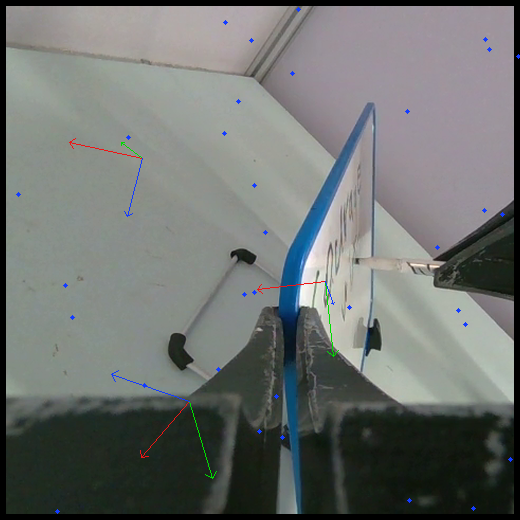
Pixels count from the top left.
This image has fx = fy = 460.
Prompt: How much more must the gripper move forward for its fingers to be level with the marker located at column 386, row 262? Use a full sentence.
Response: For the fingertips to be even with the marker located at column 386, row 262, the arm must advance 11.9 centimetres.

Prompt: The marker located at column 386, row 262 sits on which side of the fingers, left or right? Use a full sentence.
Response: To center on the marker located at column 386, row 262, the arm must translate right.

